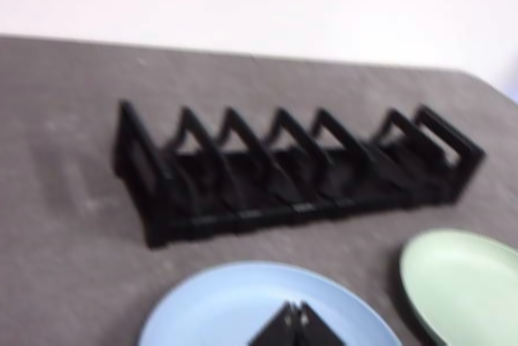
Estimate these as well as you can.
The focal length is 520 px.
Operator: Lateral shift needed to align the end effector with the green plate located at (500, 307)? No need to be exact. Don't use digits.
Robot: right twenty centimetres
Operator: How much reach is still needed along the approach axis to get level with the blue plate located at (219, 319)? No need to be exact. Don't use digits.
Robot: twenty-four centimetres
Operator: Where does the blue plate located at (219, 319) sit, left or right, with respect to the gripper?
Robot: left
